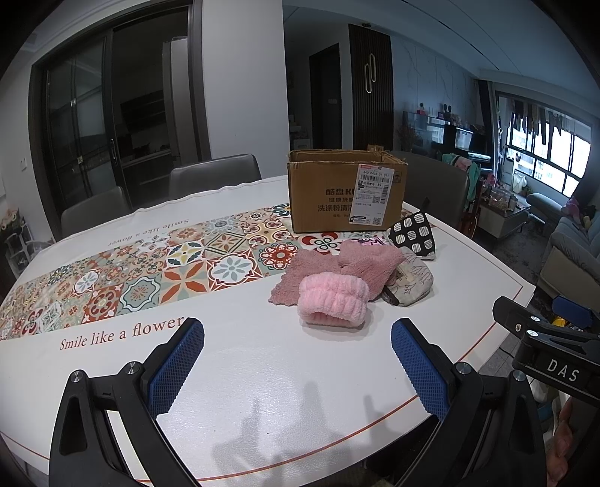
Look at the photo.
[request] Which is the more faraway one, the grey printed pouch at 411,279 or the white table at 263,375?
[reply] the grey printed pouch
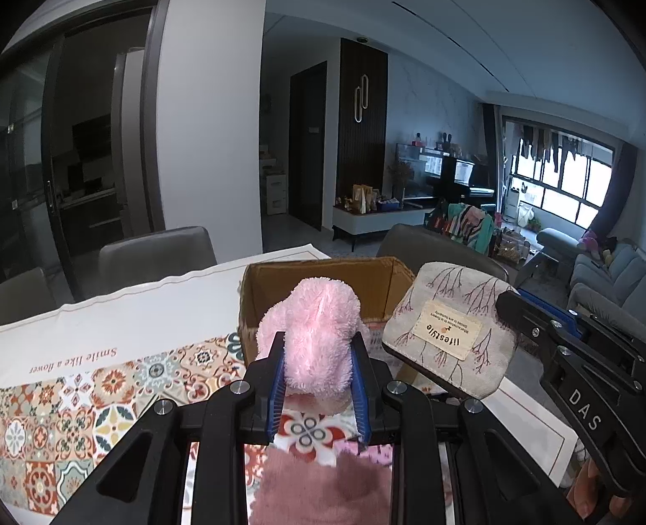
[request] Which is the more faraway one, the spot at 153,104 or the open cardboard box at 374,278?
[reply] the spot at 153,104
